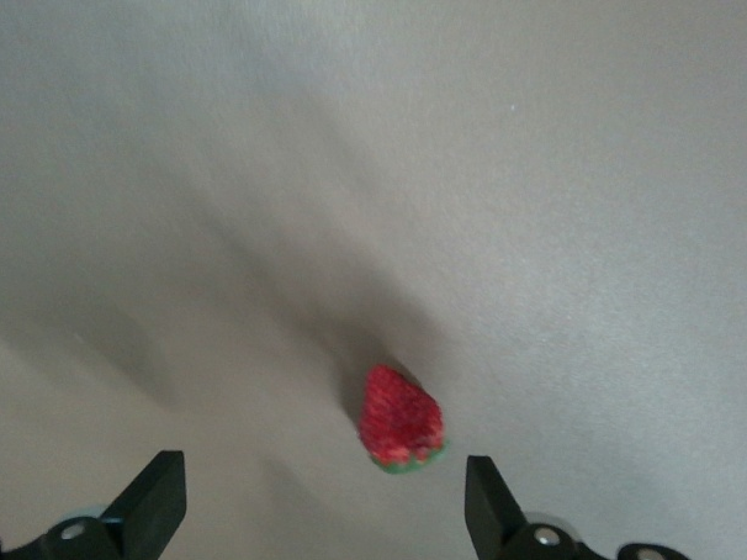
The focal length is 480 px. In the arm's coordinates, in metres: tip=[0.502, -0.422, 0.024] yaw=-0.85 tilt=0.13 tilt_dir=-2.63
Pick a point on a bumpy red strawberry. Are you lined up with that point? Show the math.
Bumpy red strawberry: at (400, 426)
Going straight down, the gripper lands at: (332, 440)
Error right in the image ~ 0.026 m
Error up in the image ~ 0.017 m
Image right, in the arm's axes = (cos(yaw), sin(yaw)) = (cos(-0.85), sin(-0.85)) = (0.660, -0.751)
Image up, in the arm's axes = (-sin(yaw), cos(yaw)) = (0.751, 0.660)
Move = error right * image right + error up * image up = 0.026 * (0.660, -0.751) + 0.017 * (0.751, 0.660) = (0.030, -0.008) m
New position = tip + move = (0.502, -0.422) + (0.030, -0.008) = (0.532, -0.430) m
Distance to move = sqrt(0.030**2 + (-0.008)**2) = 0.031 m
Lined up (within 0.02 m)? 0.031 >= 0.02, so no
